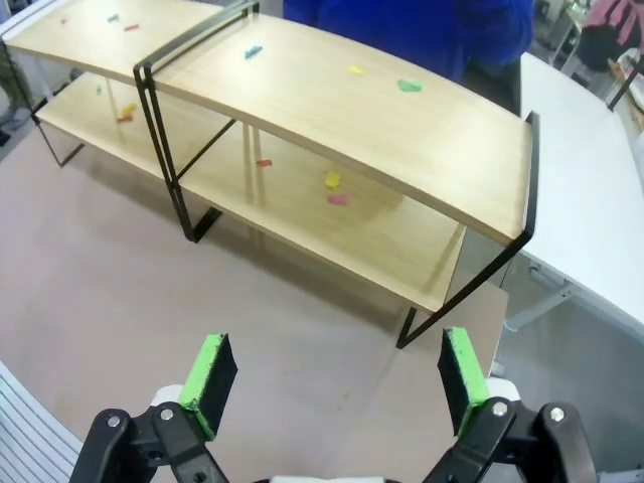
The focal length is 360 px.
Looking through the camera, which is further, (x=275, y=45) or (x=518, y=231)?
(x=275, y=45)

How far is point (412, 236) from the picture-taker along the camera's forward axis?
0.484 meters

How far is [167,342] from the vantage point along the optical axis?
0.529m

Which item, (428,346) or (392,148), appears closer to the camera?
(392,148)

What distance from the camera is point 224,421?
0.485m

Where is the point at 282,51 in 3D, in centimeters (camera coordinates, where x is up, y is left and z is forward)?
(22.5, 4.5, 37.3)

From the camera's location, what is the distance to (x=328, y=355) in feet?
1.817

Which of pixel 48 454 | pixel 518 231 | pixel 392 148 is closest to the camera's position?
pixel 518 231

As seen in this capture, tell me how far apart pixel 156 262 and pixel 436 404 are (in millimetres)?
529

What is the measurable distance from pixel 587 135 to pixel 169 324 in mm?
1407

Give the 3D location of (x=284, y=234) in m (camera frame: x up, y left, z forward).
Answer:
(0.017, 0.048, 0.464)

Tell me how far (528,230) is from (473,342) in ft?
1.238

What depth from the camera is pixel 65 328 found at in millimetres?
509

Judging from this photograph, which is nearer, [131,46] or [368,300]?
[131,46]

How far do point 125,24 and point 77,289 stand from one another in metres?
0.446

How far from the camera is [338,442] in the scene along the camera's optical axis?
1.605 feet

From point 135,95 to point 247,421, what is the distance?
0.595 meters

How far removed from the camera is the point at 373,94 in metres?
0.352

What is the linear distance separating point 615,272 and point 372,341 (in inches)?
27.96

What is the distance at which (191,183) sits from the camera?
486 millimetres

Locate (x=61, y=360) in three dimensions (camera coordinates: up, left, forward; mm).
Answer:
(-188, 436, 481)

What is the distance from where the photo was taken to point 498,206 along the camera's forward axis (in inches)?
11.62

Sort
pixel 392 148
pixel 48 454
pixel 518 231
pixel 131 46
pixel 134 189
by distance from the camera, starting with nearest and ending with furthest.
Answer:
1. pixel 518 231
2. pixel 392 148
3. pixel 131 46
4. pixel 48 454
5. pixel 134 189
